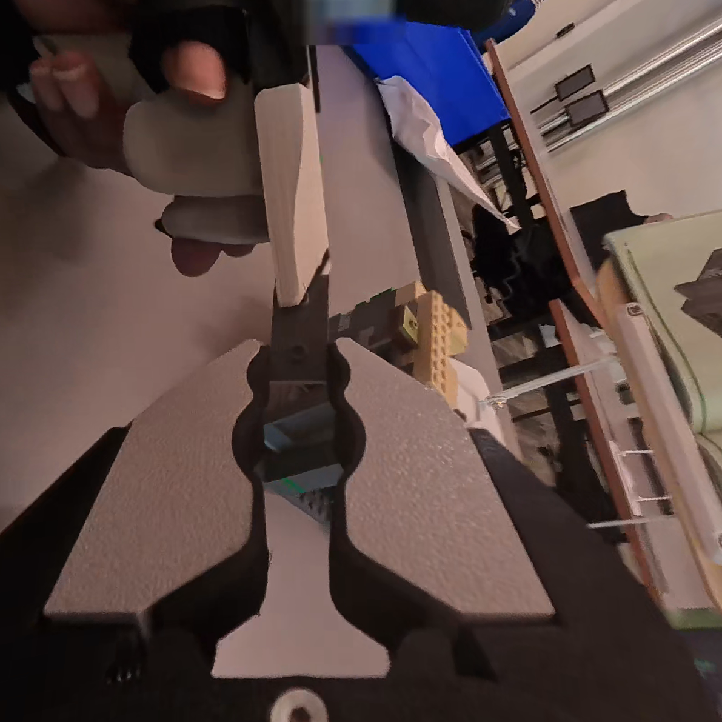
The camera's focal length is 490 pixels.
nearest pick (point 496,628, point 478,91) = Point 496,628.
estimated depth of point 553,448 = 2409 millimetres.
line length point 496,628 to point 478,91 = 767 millimetres.
